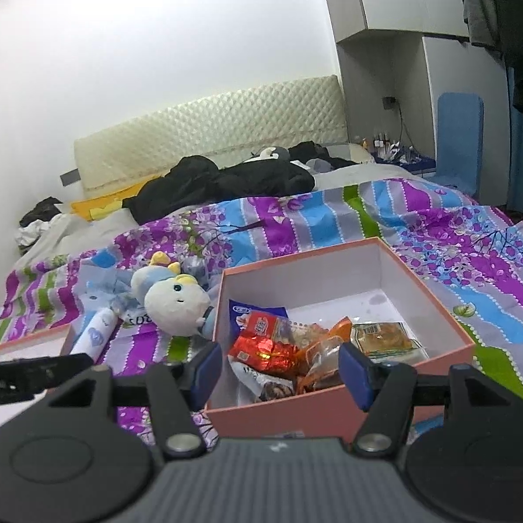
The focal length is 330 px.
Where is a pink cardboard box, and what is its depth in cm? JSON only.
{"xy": [361, 282], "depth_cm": 65.3}
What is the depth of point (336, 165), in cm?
153.5
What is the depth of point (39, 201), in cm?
196.1
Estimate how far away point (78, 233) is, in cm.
121.9
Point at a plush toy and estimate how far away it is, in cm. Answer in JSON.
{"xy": [178, 305], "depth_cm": 56.9}
